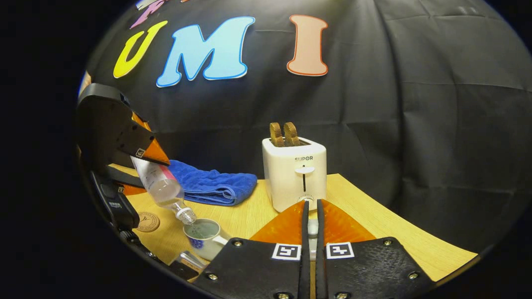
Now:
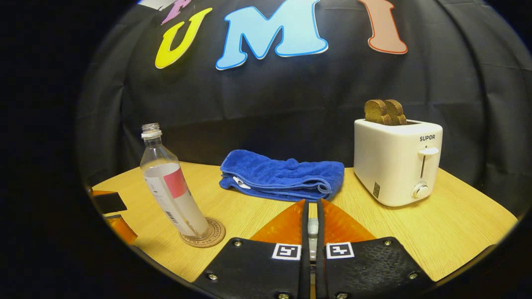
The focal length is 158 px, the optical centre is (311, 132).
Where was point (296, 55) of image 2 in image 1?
[219, 79]
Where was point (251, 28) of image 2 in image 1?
[190, 48]
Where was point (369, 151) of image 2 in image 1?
[267, 167]
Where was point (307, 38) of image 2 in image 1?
[230, 62]
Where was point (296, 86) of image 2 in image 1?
[216, 107]
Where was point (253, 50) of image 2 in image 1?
[186, 71]
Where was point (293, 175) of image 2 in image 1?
[211, 184]
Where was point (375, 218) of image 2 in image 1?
[269, 222]
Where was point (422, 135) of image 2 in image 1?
[298, 156]
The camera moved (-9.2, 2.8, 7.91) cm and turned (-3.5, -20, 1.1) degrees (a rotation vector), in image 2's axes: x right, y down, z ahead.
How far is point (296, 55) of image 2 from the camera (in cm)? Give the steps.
Match in image 1: (219, 79)
Lens distortion: too large to triangulate
Estimated depth ≈ 39.3 cm
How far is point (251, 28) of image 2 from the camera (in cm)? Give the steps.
Match in image 1: (190, 48)
Lens distortion: too large to triangulate
Estimated depth ≈ 38.2 cm
